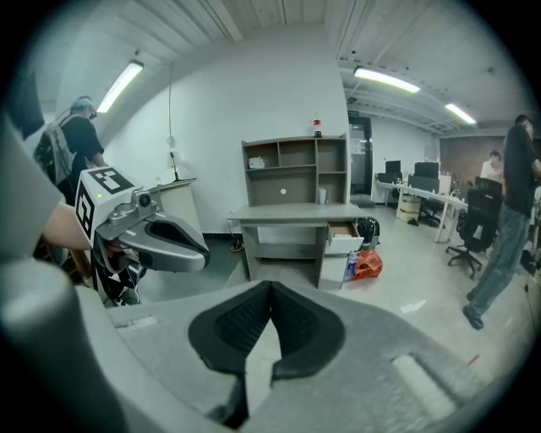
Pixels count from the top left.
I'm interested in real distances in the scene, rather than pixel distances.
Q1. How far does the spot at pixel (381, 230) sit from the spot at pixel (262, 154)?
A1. Looks like 240.9 centimetres.

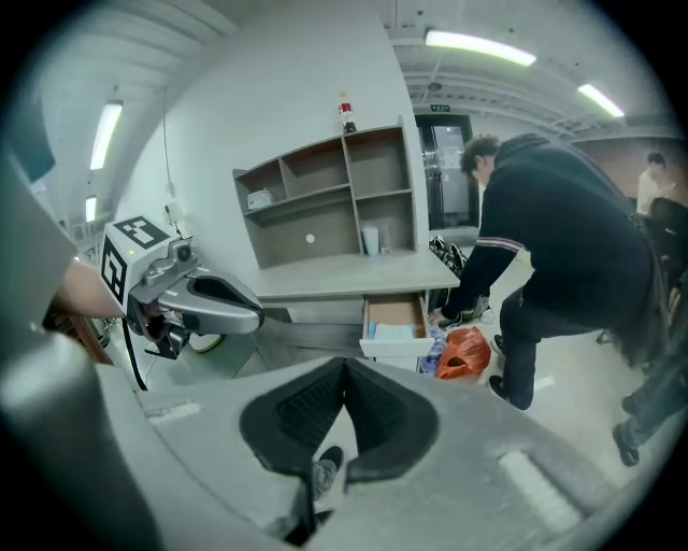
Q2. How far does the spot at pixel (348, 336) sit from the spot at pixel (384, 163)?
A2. Looks like 92.9 centimetres.

